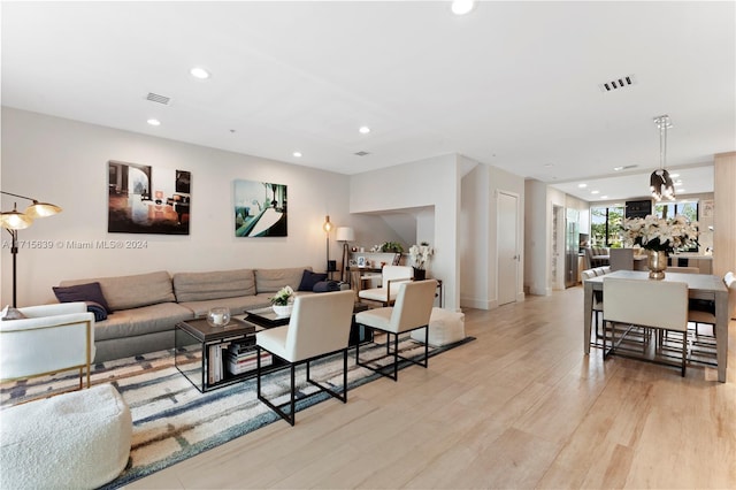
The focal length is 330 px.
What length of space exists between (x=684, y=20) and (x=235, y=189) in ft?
17.2

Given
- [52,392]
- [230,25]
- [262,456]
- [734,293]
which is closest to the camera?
[262,456]

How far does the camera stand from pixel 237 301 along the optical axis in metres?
4.42

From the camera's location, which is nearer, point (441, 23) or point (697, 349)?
point (441, 23)

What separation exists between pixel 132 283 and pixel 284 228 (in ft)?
7.91

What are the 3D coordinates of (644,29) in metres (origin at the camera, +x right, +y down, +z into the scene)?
(1.86, -1.45, 2.25)

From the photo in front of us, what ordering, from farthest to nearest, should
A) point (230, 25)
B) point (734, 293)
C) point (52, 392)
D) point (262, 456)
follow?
point (734, 293), point (52, 392), point (230, 25), point (262, 456)

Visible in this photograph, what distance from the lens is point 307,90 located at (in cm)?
318

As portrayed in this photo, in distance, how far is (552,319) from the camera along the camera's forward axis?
5.37 m

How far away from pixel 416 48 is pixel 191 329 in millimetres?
2929

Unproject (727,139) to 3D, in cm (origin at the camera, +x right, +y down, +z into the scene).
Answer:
(484, -142, 449)

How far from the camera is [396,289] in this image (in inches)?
203

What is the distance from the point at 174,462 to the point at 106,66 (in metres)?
3.06

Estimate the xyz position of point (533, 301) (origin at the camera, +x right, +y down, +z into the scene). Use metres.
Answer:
(3.42, 1.18, 6.91)

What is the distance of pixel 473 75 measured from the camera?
113 inches

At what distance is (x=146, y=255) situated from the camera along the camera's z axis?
4.50 m

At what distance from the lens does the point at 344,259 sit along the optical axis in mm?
6773

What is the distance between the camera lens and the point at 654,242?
12.2 ft

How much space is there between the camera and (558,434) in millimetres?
2131

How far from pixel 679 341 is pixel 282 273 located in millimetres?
5427

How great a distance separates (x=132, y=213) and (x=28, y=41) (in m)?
2.29

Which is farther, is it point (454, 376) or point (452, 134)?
point (452, 134)

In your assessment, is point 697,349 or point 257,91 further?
point 697,349
